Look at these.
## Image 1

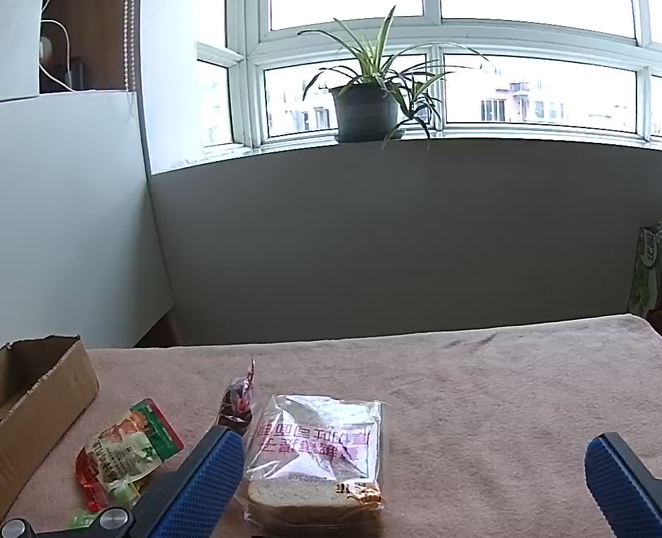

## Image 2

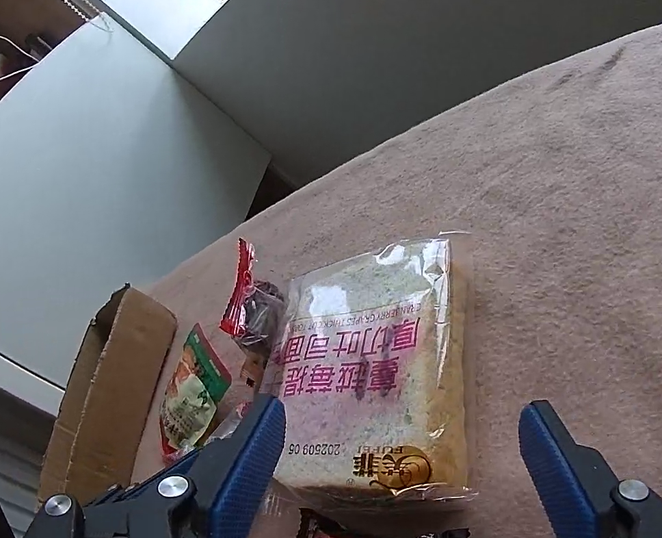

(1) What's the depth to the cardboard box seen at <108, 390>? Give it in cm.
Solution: 32.7 cm.
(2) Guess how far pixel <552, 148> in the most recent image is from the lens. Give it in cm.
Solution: 18.6 cm.
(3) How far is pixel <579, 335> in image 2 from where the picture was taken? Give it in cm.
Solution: 13.1 cm.
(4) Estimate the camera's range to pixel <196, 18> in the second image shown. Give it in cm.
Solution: 82.0 cm.
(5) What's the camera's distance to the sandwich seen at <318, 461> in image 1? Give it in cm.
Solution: 22.8 cm.
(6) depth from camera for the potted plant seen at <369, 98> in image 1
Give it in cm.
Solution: 76.3 cm.
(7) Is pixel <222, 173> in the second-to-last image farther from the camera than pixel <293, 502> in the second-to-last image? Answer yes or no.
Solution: Yes.
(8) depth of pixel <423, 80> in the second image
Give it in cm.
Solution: 68.8 cm.
